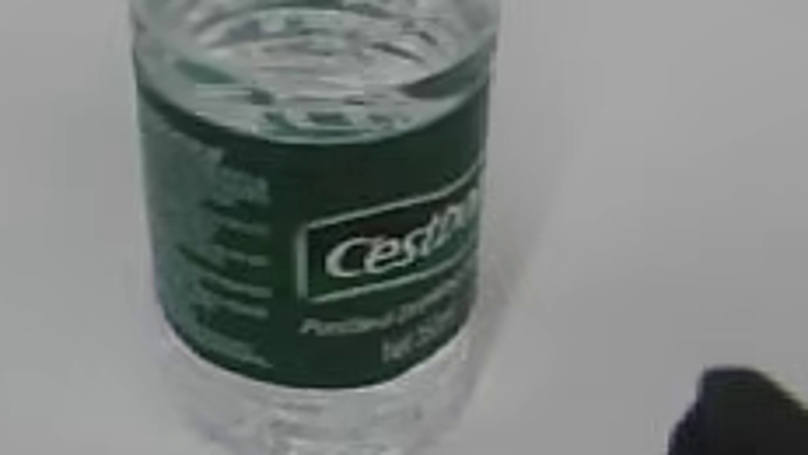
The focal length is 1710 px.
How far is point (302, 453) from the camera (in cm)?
30.5
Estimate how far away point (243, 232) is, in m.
0.28
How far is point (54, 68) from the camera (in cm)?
41.1
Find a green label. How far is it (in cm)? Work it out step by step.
Pixel: (316, 260)
Opposite edges: (152, 233), (477, 239)
Apparent size = √((477 - 152)² + (239 - 233)²) = 325 px
True size ≈ 5.5 cm
Distance from the camera = focal length · true size / apparent size = 1710 · 5.5 / 325 = 28.9 cm
